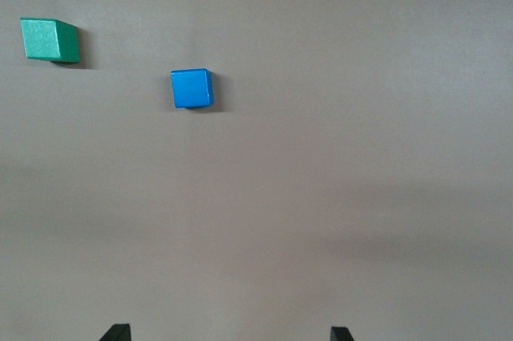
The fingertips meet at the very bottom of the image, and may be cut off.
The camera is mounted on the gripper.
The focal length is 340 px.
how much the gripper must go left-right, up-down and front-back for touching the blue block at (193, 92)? Left 74 mm, up 189 mm, forward 333 mm.
